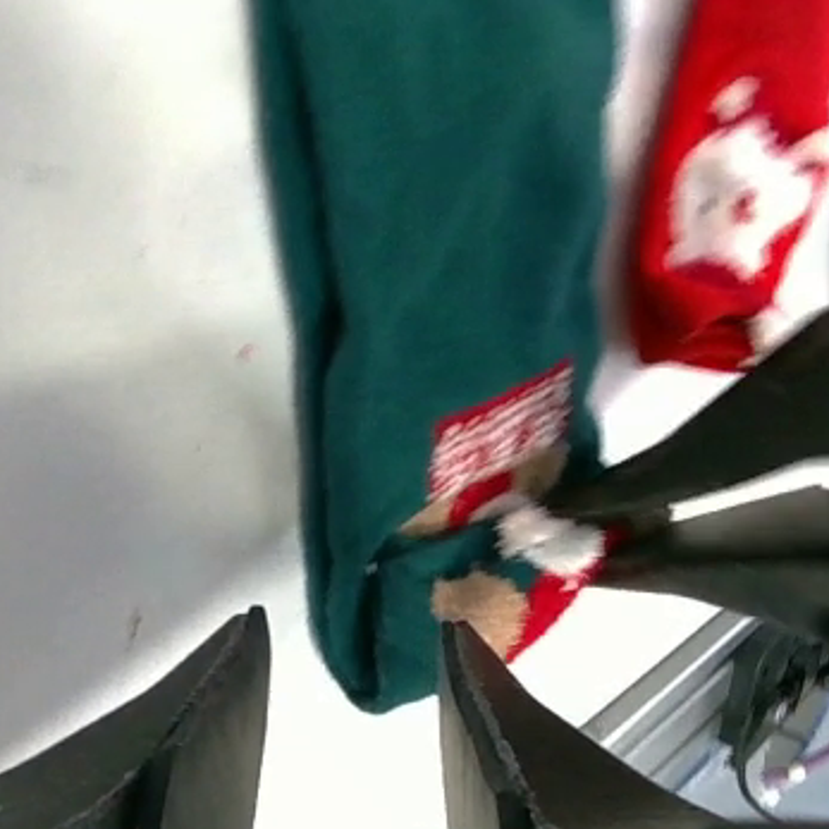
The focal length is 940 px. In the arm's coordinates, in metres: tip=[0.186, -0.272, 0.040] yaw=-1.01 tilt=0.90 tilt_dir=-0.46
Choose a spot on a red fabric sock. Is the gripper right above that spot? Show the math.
Red fabric sock: pixel (739, 163)
Where the gripper would land: (223, 567)
Error right in the image ~ 0.154 m
Error up in the image ~ 0.061 m
Image right, in the arm's axes = (cos(yaw), sin(yaw)) = (cos(-1.01), sin(-1.01)) = (0.532, -0.847)
Image up, in the arm's axes = (-sin(yaw), cos(yaw)) = (0.847, 0.532)
Move = error right * image right + error up * image up = 0.154 * (0.532, -0.847) + 0.061 * (0.847, 0.532) = (0.134, -0.098) m
Target = tip + move = (0.186, -0.272) + (0.134, -0.098) = (0.320, -0.370) m
Length of the move = sqrt(0.134**2 + (-0.098)**2) = 0.166 m
Lined up (within 0.02 m)? 0.166 >= 0.02, so no
